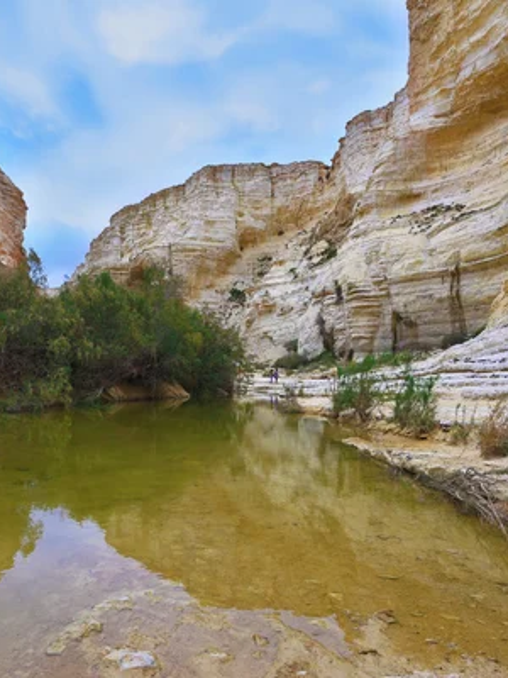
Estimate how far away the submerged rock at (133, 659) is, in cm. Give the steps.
Edges: (104, 659), (155, 657)
Physical size ≈ 16.5 cm
Size in the image = √((155 − 104)² + (659 − 657)²) = 51 px
Focal length ≈ 440 px
Depth = focal length × physical size ÷ size in the image = 440 × 16.5 ÷ 51 = 142.4 cm
